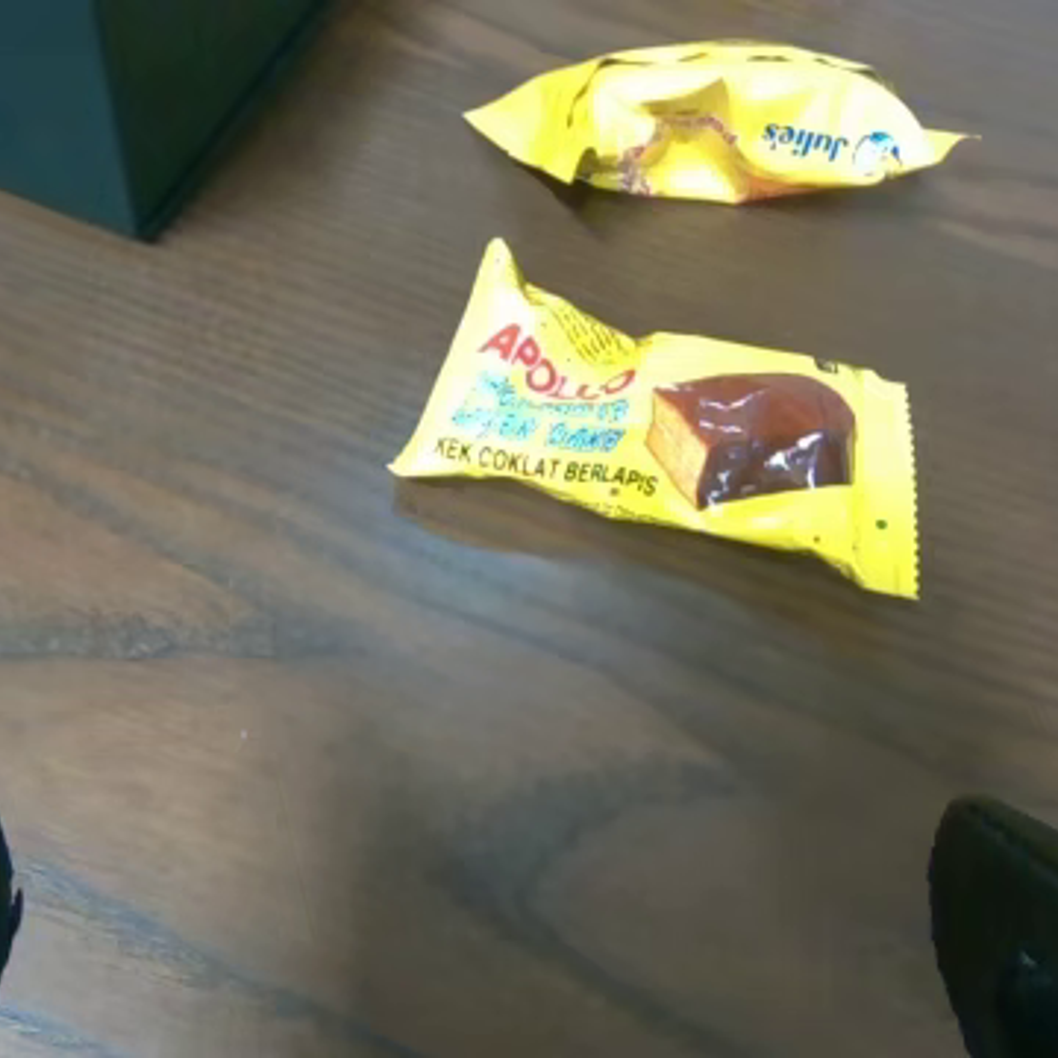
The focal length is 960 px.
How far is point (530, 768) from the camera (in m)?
0.183
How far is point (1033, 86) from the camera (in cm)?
31.0
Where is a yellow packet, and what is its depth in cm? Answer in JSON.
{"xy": [721, 439], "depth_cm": 19.5}
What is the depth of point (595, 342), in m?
0.200
